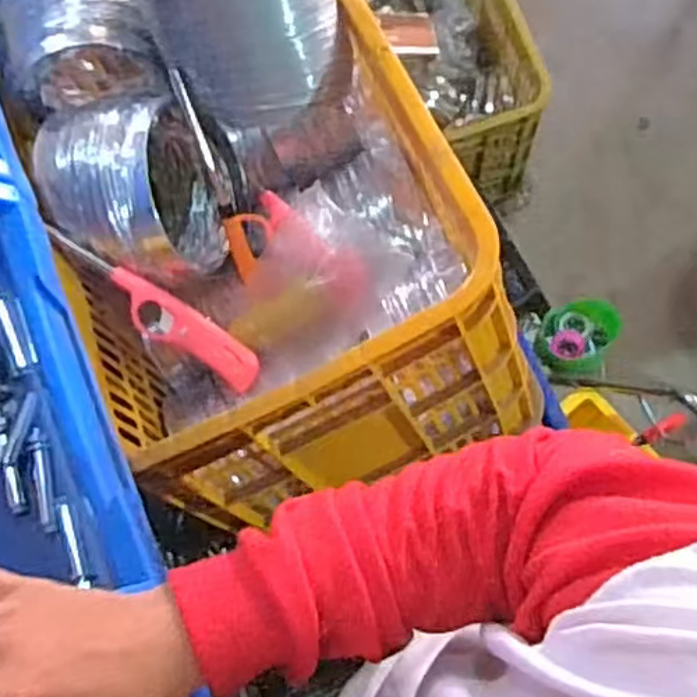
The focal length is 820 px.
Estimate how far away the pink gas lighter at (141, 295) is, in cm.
74.1
